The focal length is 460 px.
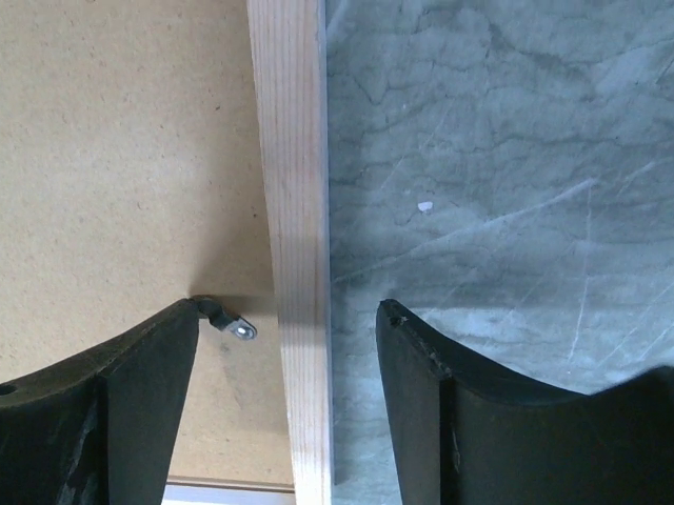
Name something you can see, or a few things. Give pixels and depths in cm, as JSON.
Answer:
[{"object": "small metal clip", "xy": [235, 326], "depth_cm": 16.4}]

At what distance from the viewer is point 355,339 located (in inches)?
6.59

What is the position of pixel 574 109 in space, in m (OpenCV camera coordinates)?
(0.062, -0.037, 0.123)

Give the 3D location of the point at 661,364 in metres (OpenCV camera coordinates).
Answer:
(0.118, 0.041, 0.174)

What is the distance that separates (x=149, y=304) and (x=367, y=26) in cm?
11.8

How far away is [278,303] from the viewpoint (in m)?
0.148

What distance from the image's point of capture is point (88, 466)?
0.239 feet

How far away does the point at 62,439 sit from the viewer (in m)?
0.065

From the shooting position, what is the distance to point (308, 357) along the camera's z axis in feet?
0.521

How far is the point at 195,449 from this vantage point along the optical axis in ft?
0.670

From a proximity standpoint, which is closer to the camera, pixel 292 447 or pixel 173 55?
pixel 173 55

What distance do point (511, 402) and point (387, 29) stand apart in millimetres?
91

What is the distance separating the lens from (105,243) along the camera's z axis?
149 millimetres

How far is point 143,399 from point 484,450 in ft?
0.235

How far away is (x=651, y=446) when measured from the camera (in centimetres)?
3.8

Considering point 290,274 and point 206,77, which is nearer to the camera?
point 206,77

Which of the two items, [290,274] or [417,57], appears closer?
[417,57]
